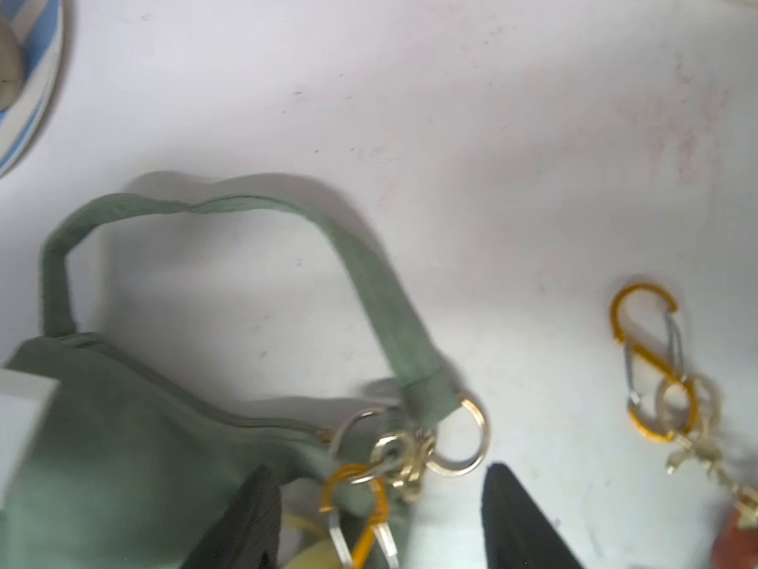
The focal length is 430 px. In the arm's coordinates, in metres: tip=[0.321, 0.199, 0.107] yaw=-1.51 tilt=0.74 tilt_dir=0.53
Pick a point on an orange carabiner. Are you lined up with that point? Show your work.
Orange carabiner: pixel (636, 349)
Going straight down, the gripper lands at: (468, 409)
Gap right in the picture ≈ 0.065 m
Gap up in the picture ≈ 0.025 m
Picture right, in the arm's axes = (cos(yaw), sin(yaw)) = (cos(-1.51), sin(-1.51)) = (0.061, -0.998)
Picture up, in the arm's axes = (-sin(yaw), cos(yaw)) = (0.998, 0.061)
Move = gap right × picture right + gap up × picture up = 0.065 × (0.061, -0.998) + 0.025 × (0.998, 0.061) = (0.029, -0.063) m
Goal = tip + move = (0.321, 0.199) + (0.029, -0.063) = (0.350, 0.136) m
Length of the move = √(0.029² + (-0.063)²) = 0.069 m
Lined up (within 0.02 m)? 0.069 ≥ 0.02, so no
